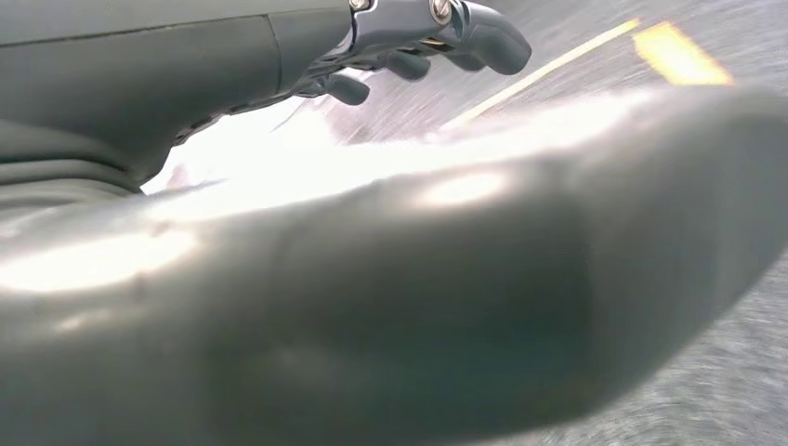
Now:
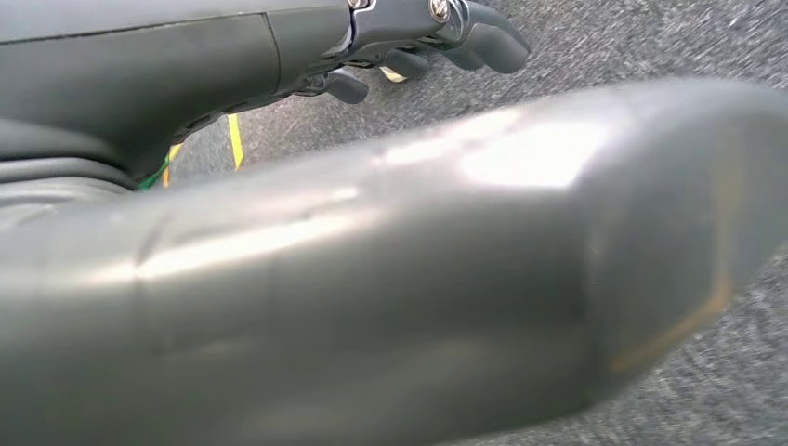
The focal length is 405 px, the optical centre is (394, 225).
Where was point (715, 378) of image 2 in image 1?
out of view
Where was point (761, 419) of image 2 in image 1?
out of view
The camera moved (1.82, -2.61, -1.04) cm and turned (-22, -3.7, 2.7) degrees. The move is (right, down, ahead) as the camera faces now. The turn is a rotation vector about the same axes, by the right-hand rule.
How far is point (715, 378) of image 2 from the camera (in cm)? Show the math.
In image 1: out of view, so can't triangulate
Estimated depth ≈ 31.5 cm
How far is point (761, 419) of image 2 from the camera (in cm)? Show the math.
In image 1: out of view, so can't triangulate
Estimated depth ≈ 29.5 cm
